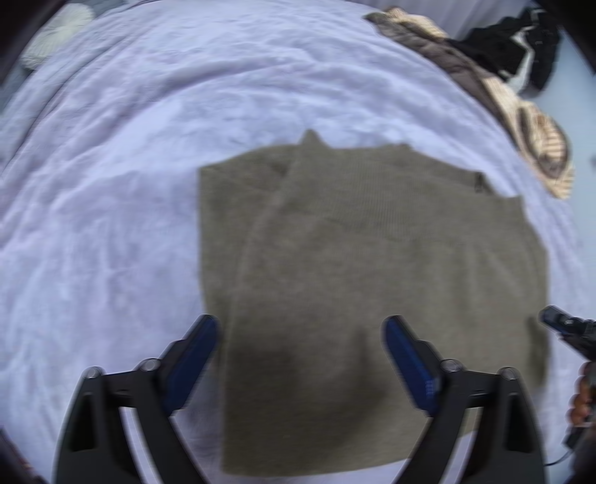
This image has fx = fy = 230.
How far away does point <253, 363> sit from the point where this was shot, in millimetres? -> 141
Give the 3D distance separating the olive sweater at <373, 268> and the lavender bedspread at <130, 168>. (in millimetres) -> 257
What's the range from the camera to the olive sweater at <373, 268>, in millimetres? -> 174
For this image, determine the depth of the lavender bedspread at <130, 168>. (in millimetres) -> 186
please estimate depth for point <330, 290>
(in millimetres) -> 165
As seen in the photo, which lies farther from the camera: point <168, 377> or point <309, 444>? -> point <309, 444>
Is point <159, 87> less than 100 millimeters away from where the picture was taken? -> No
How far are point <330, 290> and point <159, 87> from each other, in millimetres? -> 355
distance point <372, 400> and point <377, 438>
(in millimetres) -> 39
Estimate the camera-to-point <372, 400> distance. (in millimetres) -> 143
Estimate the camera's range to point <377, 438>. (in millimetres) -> 133
